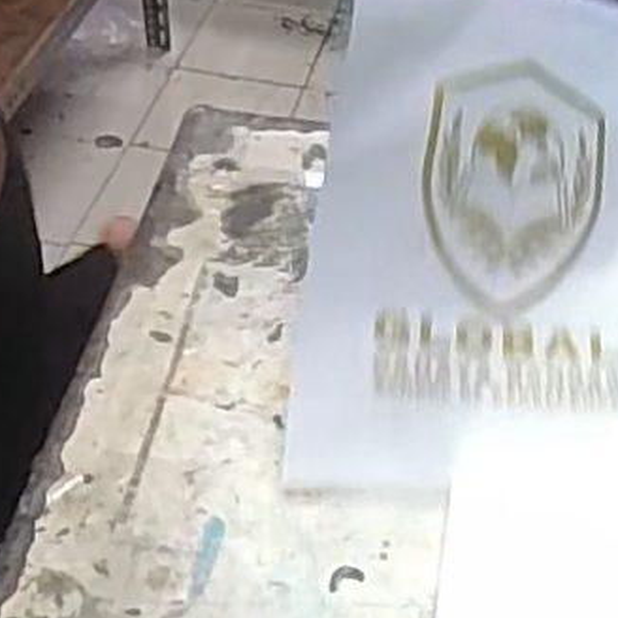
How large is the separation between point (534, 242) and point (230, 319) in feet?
0.725

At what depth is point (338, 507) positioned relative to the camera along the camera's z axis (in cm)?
65.5

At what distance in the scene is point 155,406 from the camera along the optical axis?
70.9 cm

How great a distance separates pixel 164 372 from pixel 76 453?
0.084 metres

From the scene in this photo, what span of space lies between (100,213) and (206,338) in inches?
54.06

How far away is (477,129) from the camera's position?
26.93 inches

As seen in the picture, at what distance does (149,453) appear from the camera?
682 mm

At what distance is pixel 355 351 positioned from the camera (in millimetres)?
694

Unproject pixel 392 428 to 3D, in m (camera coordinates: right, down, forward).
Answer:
(0.053, 0.076, 0.676)

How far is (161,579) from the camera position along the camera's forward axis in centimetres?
62.5

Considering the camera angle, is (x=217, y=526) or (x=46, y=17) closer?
(x=217, y=526)

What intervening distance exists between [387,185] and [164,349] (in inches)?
7.69

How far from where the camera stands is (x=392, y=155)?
67.5 centimetres

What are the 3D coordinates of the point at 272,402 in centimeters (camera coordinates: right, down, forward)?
(-2.4, 6.2, 71.2)

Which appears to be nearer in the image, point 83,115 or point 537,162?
point 537,162

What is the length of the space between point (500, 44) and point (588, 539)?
1.045ft

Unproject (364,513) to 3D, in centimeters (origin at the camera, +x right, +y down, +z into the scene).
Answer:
(3.4, 12.4, 65.2)

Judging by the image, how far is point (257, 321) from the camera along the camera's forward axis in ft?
2.510

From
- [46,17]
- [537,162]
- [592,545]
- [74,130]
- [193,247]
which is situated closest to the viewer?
[592,545]

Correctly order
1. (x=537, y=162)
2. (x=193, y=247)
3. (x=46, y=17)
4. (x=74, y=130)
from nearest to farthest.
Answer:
1. (x=537, y=162)
2. (x=193, y=247)
3. (x=46, y=17)
4. (x=74, y=130)

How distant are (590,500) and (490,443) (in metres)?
0.070

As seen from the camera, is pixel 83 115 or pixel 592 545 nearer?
pixel 592 545

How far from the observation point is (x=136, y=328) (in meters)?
0.754
